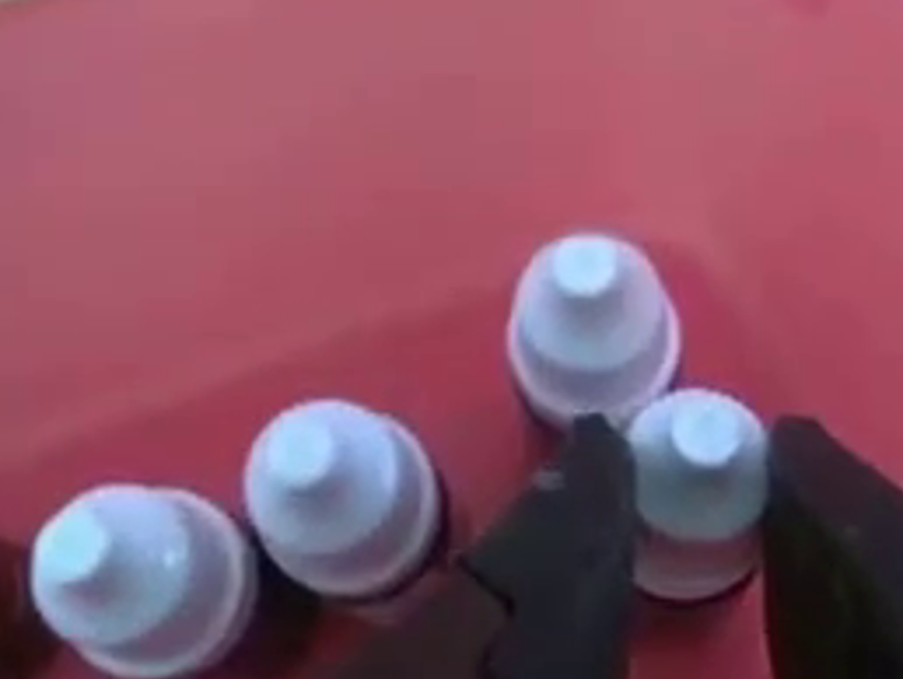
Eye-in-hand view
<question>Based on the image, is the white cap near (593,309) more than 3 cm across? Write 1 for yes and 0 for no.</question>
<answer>0</answer>
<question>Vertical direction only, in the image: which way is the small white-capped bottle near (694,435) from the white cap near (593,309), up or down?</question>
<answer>Down</answer>
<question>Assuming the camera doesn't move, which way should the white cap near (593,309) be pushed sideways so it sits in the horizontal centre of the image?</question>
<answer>Left</answer>
